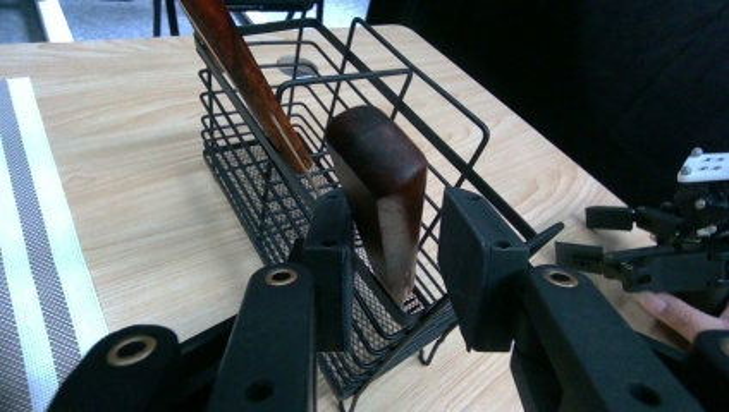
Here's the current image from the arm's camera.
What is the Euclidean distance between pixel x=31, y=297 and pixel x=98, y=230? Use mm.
52 millimetres.
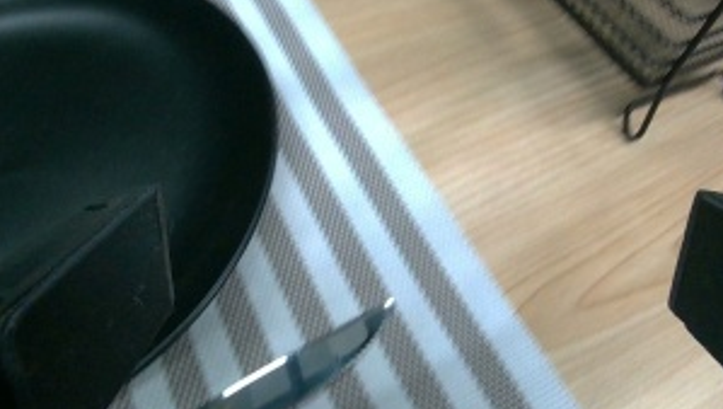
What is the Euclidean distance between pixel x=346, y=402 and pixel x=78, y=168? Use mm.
136 millimetres.
